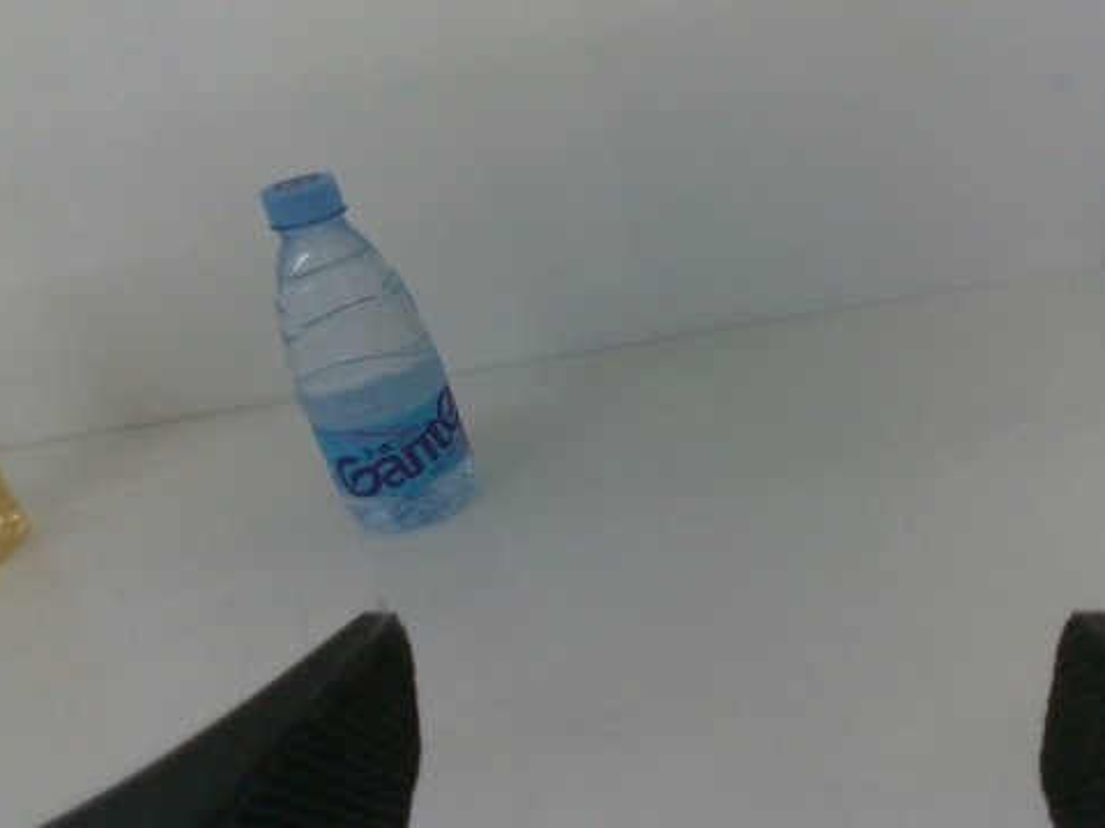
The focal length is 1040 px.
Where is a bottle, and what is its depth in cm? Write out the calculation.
Position in the image: (367, 369)
Opposite edges: (290, 180), (428, 524)
Size in the image = sqrt((428 - 290)**2 + (524 - 180)**2) = 371 px
Real size ~ 16.8 cm
Distance from the camera = focal length * real size / size in the image = 1040 * 16.8 / 371 = 47.1 cm
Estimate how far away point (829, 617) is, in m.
0.389
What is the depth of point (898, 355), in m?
0.575
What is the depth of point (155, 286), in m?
0.632
